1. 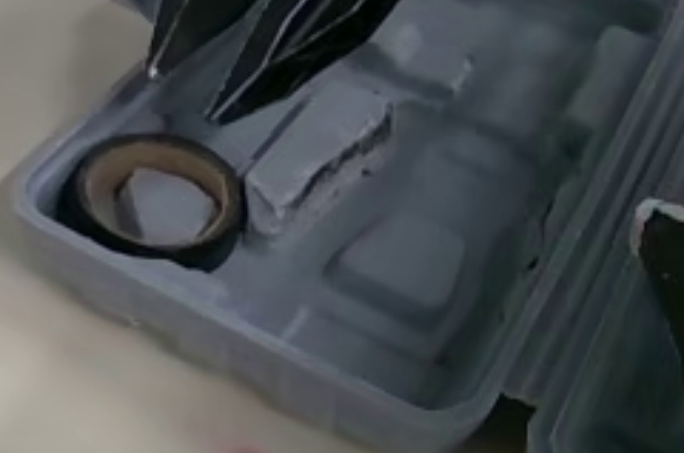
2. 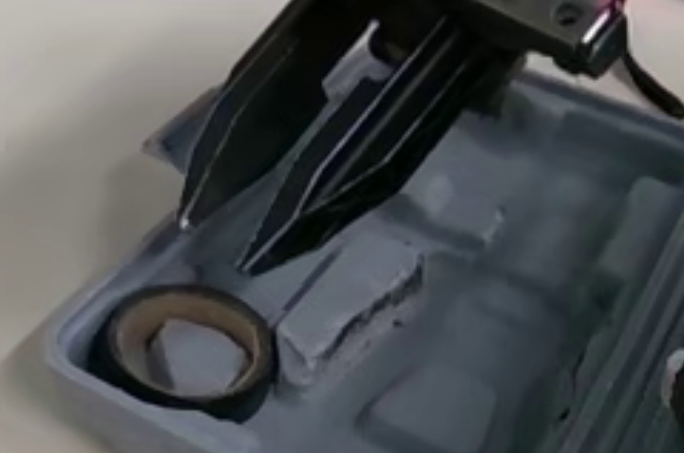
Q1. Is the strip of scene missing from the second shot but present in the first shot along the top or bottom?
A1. bottom

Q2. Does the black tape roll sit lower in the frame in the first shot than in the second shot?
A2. no

